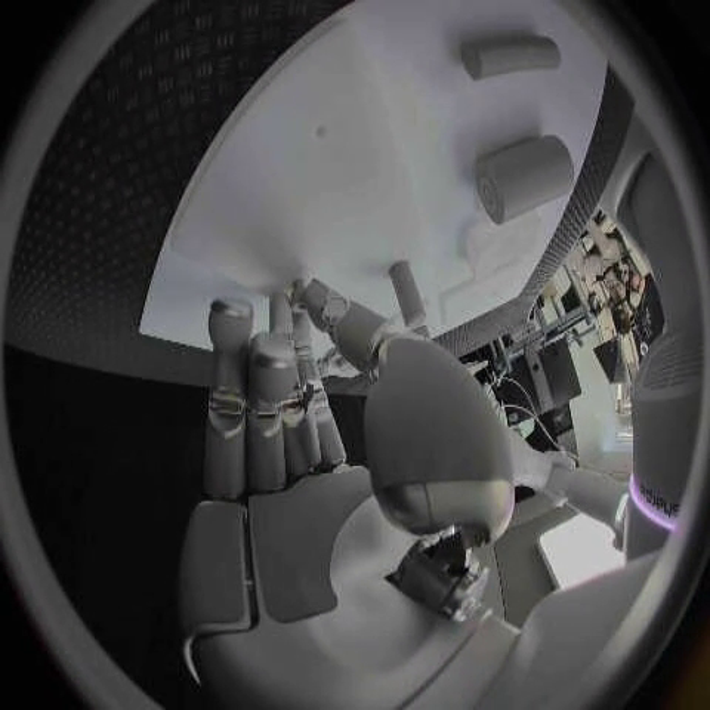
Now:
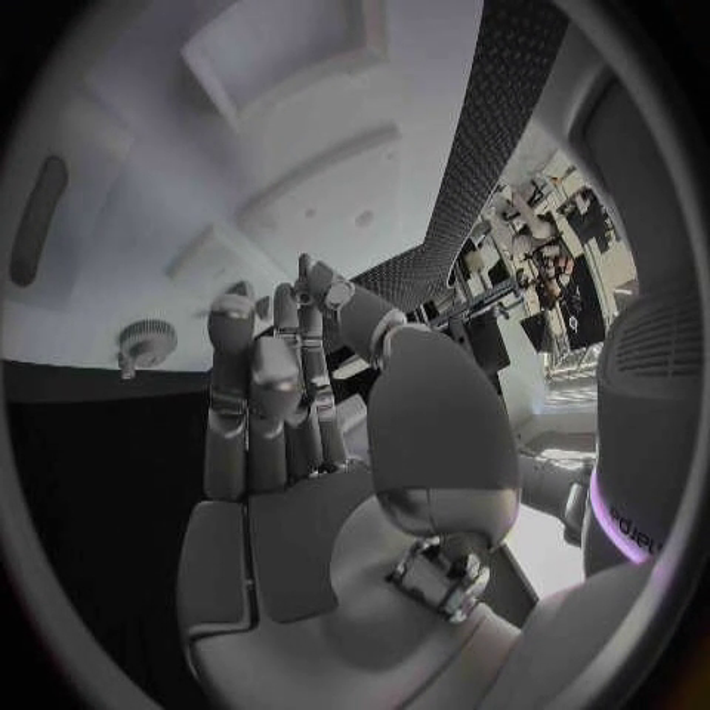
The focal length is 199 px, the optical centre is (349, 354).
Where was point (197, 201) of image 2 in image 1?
[427, 272]
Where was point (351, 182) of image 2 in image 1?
[498, 267]
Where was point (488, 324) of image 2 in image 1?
[562, 352]
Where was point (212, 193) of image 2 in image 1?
[436, 268]
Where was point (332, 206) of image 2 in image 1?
[484, 278]
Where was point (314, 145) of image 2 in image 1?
[490, 251]
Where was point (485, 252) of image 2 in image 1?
[558, 277]
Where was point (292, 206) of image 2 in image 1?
[468, 279]
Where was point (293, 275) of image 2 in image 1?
[443, 315]
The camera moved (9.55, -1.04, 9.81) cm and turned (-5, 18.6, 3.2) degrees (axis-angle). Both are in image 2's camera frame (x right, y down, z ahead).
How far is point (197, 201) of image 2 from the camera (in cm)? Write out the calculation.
Match in image 1: (427, 272)
Lens distortion: too large to triangulate
Depth ≈ 7.9 cm
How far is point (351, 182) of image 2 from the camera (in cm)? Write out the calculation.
Match in image 1: (498, 267)
Lens distortion: too large to triangulate
Depth ≈ 11.4 cm
